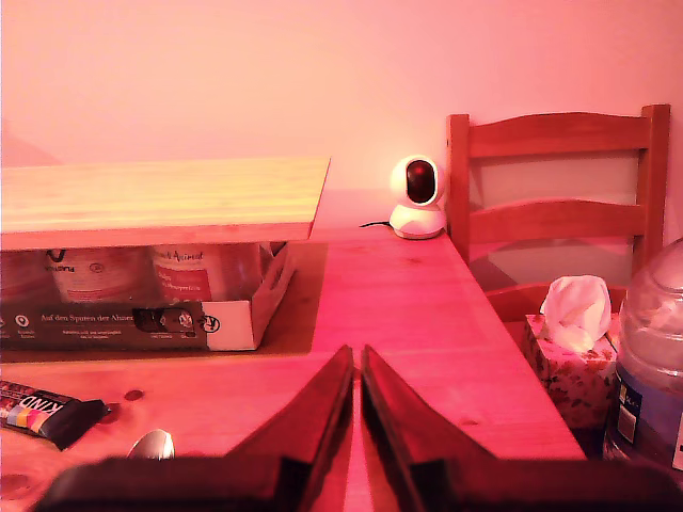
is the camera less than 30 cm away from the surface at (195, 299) nope
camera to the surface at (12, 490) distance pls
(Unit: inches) 13.0 in
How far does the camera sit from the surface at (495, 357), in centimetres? 45.4 cm
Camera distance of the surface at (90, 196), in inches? 19.9 in
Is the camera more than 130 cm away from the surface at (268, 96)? nope
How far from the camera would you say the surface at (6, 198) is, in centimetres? 51.4 cm
